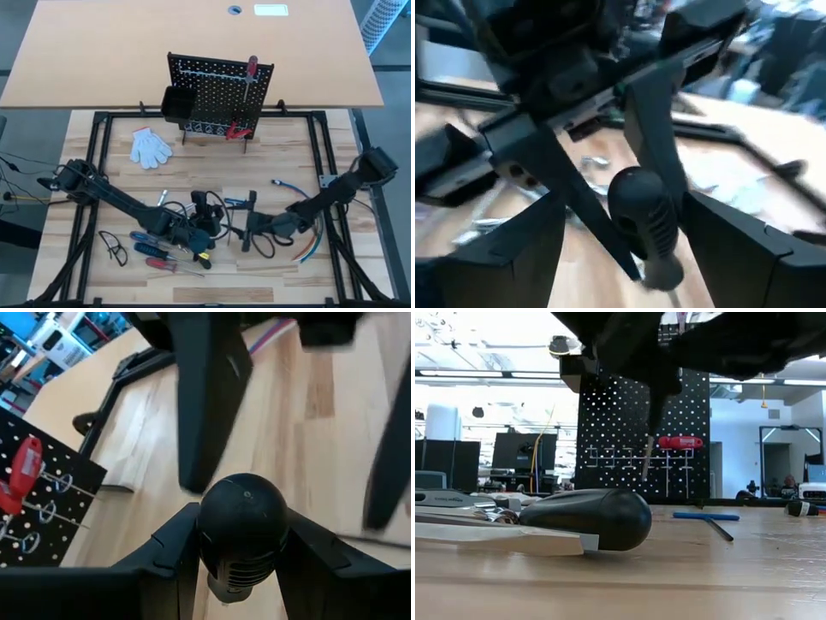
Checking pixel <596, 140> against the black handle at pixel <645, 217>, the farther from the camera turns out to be pixel <596, 140>.
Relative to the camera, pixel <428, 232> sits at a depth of 25.6 centimetres.
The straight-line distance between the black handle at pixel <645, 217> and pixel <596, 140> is 45.4 centimetres.
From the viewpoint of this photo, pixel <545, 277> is 7.9 centimetres away.
